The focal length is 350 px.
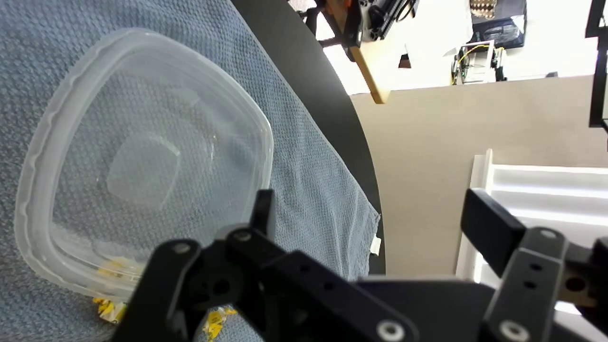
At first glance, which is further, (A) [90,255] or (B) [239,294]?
(A) [90,255]

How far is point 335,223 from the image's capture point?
1.721 feet

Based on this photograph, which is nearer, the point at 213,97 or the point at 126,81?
the point at 126,81

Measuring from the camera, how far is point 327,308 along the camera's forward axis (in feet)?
0.251

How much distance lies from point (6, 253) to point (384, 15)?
591 mm

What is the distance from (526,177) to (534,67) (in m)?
3.897

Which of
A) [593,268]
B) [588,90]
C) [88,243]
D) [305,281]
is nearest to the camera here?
[305,281]

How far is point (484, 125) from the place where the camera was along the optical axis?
1.097m

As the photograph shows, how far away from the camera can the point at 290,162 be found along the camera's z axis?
43.2 cm

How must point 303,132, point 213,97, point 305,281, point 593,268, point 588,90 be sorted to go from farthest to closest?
point 588,90 → point 303,132 → point 213,97 → point 593,268 → point 305,281

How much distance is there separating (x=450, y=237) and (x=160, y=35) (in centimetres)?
93.2

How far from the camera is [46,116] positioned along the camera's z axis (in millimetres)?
222

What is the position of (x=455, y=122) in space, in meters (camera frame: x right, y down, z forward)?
(0.486, -0.161, 1.139)

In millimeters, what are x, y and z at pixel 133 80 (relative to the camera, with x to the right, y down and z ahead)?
(-132, -70, 266)

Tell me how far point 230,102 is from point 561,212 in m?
0.946

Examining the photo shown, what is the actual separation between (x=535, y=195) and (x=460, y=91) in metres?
0.419

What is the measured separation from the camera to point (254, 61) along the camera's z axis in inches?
14.75

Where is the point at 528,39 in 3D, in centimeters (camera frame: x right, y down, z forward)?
(264.1, -156.7, 414.1)

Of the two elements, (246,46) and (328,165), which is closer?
(246,46)

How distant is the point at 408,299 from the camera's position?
0.291ft

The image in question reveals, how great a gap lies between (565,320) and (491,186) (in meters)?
0.368

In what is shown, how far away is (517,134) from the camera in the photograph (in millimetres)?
1042

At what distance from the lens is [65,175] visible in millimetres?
232
